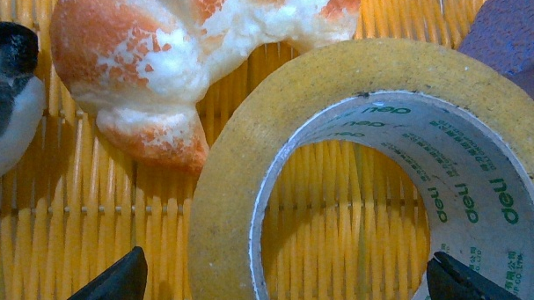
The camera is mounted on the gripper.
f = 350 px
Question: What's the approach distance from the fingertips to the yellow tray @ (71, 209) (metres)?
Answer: 0.026 m

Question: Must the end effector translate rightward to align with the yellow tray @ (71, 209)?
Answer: no

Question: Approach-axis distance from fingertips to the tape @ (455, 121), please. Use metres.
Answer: 0.013 m

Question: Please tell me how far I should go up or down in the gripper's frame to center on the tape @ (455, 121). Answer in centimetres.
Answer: up by 3.8 cm

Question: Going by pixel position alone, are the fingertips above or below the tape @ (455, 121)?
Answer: below

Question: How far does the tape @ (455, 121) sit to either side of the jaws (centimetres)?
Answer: right by 4.6 cm

